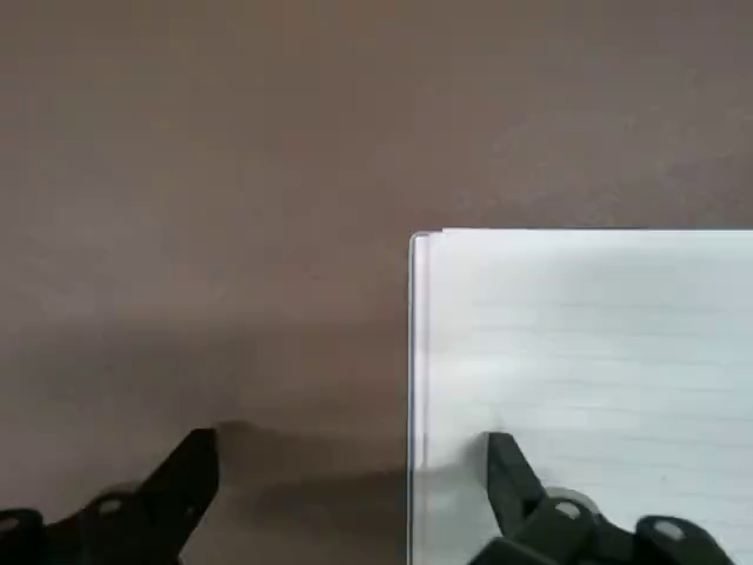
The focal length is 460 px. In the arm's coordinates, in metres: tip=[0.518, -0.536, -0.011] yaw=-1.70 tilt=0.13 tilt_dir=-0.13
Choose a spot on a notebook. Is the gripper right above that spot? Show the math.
Notebook: at (594, 344)
Where the gripper would land: (354, 437)
Error right in the image ≈ 0.077 m
Error up in the image ≈ 0.033 m
Image right, in the arm's axes = (cos(yaw), sin(yaw)) = (cos(-1.70), sin(-1.70)) = (-0.129, -0.992)
Image up, in the arm's axes = (-sin(yaw), cos(yaw)) = (0.992, -0.129)
Move = error right × image right + error up × image up = 0.077 × (-0.129, -0.992) + 0.033 × (0.992, -0.129) = (0.023, -0.081) m
Goal = tip + move = (0.518, -0.536) + (0.023, -0.081) = (0.541, -0.617) m
Distance to move = √(0.023² + (-0.081)²) = 0.084 m
Lined up (within 0.02 m)? 0.084 ≥ 0.02, so no
